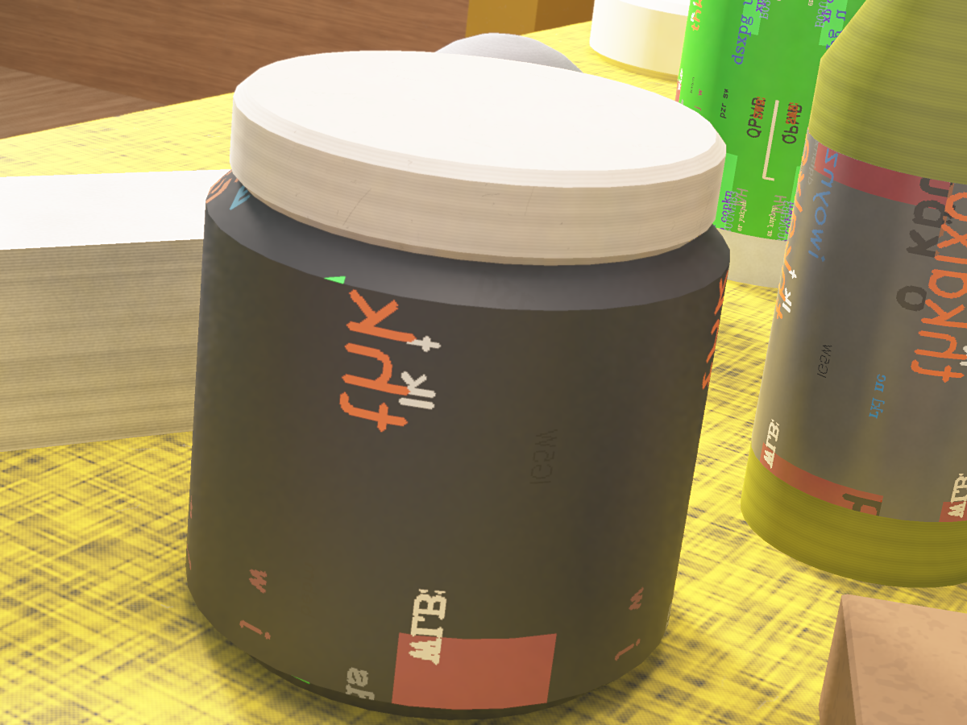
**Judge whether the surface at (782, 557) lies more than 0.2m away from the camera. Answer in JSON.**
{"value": true}

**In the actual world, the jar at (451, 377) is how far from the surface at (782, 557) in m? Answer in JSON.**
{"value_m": 0.125}

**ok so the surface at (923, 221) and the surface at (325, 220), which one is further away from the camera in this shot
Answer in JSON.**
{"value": "surface at (923, 221)"}

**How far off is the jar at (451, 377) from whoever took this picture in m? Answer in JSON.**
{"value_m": 0.263}

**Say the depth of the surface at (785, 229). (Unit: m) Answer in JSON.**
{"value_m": 0.523}

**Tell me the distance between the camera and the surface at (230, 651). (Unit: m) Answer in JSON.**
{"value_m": 0.305}

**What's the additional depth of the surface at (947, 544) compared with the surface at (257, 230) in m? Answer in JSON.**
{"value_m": 0.080}

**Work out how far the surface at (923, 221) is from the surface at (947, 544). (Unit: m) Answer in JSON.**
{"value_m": 0.069}

